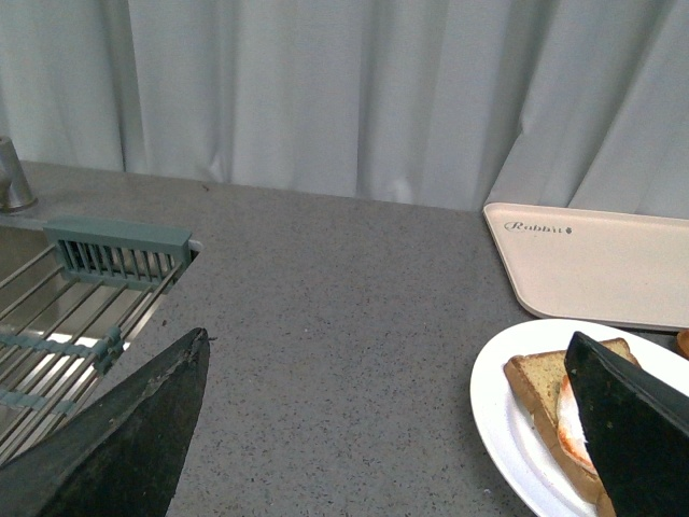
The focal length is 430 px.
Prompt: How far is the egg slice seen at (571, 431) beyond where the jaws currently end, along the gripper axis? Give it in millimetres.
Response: Around 130 mm to go.

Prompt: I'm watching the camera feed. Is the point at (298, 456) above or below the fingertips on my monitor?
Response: In the frame, the point at (298, 456) is below the fingertips.

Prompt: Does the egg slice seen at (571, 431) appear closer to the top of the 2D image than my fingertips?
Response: No.

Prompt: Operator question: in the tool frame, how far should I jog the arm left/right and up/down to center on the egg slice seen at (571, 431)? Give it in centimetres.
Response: It's 15.6 cm right and 19.0 cm down.

